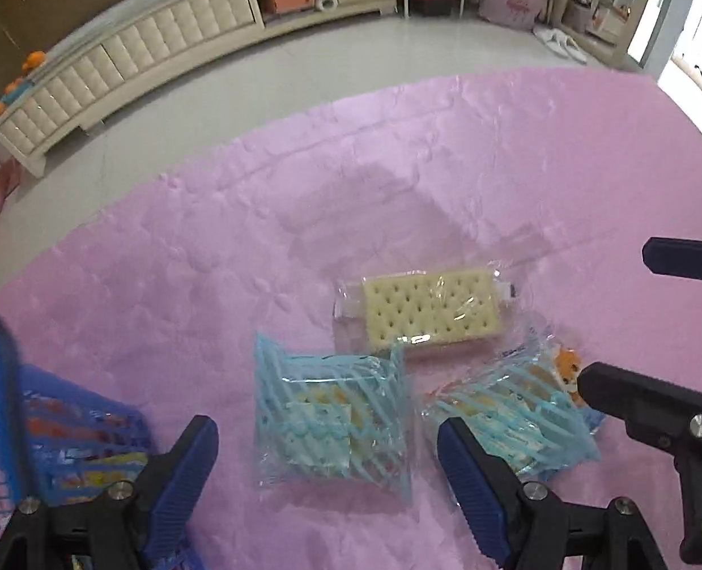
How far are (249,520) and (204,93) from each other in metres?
1.186

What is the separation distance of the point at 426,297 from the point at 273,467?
0.382ft

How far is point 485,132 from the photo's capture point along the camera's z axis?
9.42 inches

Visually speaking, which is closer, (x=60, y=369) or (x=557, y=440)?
(x=557, y=440)

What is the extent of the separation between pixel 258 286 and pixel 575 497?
0.714 feet

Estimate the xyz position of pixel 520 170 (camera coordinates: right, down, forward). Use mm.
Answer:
(125, -87, 224)

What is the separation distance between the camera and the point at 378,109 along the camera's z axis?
251 mm

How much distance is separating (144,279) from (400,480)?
19.9 cm

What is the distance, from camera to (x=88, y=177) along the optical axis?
86.1 centimetres

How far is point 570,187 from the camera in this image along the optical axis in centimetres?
22.0

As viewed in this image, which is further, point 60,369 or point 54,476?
point 60,369

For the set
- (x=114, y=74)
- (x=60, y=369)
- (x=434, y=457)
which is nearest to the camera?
(x=434, y=457)

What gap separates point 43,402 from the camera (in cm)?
9.3

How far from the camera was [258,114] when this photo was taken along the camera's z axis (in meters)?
0.866

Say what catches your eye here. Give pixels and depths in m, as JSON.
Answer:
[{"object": "pink cloth", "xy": [377, 173], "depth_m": 0.224}, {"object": "light-blue striped pack", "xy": [332, 428], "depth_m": 0.132}]

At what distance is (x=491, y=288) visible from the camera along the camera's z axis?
177 mm

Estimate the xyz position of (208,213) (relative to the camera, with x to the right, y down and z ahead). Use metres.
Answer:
(-0.096, -0.051, 0.220)

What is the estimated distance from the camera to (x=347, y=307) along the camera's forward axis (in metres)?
0.185
